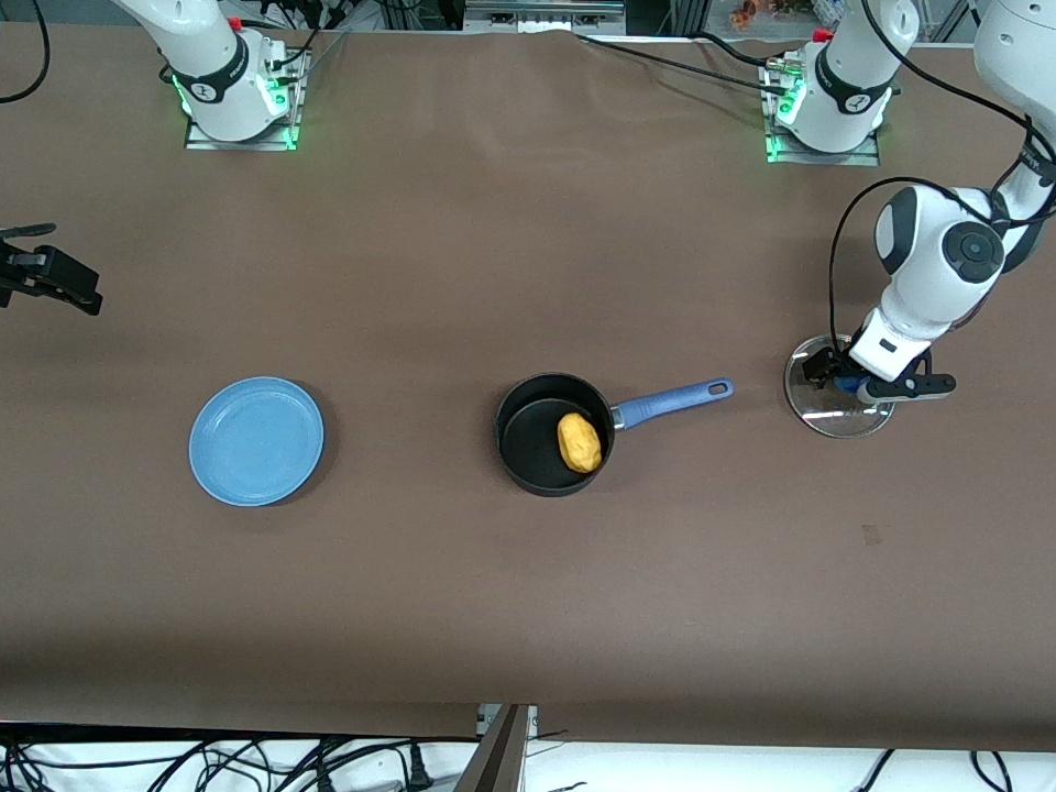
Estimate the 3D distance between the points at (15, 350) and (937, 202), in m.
1.324
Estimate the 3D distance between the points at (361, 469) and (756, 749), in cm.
67.0
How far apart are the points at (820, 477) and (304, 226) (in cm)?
91.7
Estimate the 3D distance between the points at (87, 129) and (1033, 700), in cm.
173.0
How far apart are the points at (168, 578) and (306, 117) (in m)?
0.803
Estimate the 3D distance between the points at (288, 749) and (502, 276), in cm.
75.6
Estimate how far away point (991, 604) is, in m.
1.011
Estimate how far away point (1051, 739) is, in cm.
95.4
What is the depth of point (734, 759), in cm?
95.0
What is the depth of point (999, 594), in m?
1.013
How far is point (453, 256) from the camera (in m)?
1.187
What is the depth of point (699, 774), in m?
0.943
